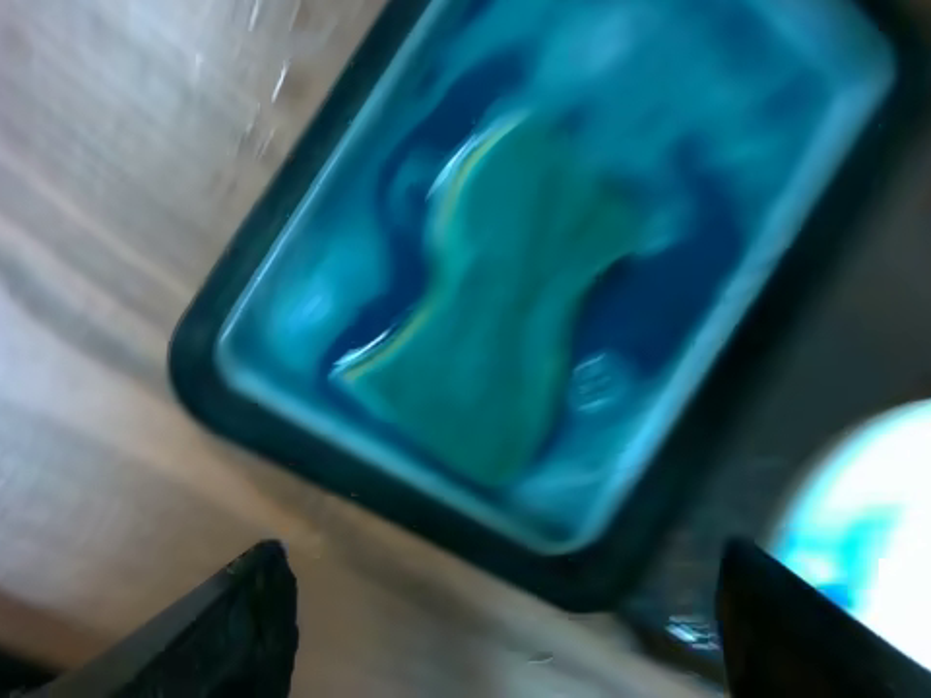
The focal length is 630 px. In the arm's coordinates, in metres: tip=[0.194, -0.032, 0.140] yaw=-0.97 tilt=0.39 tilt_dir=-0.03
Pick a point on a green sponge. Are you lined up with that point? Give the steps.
Green sponge: at (534, 223)
Spot straight below the gripper: (409, 382)
Offset right in the image: about 0.048 m
Offset up in the image: about 0.061 m
Image right, in the arm's axes = (cos(yaw), sin(yaw)) = (cos(-0.97), sin(-0.97)) = (0.565, -0.825)
Image up, in the arm's axes = (-sin(yaw), cos(yaw)) = (0.825, 0.565)
Move = offset right * image right + offset up * image up = 0.048 * (0.565, -0.825) + 0.061 * (0.825, 0.565) = (0.077, -0.005) m
Goal = tip + move = (0.194, -0.032) + (0.077, -0.005) = (0.271, -0.037) m
Length of the move = sqrt(0.077^2 + (-0.005)^2) = 0.077 m
Lined up (within 0.02 m)? 0.077 >= 0.02, so no
